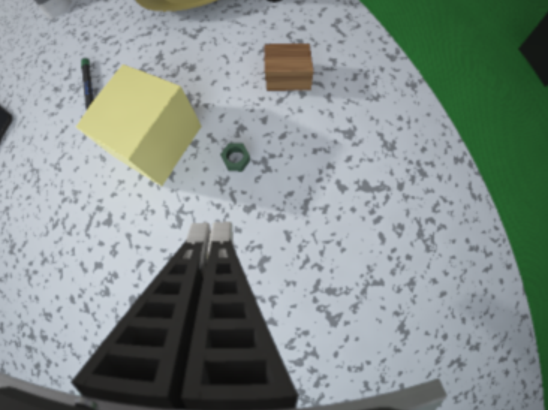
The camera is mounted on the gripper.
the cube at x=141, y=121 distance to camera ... 0.169 meters.
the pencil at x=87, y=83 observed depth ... 0.237 meters.
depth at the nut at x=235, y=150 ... 0.222 meters.
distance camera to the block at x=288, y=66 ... 0.212 meters.
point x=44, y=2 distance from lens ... 0.251 meters.
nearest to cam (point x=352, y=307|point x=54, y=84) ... Point x=352, y=307.
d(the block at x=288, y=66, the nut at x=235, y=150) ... 0.077 meters.
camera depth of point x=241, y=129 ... 0.230 meters.
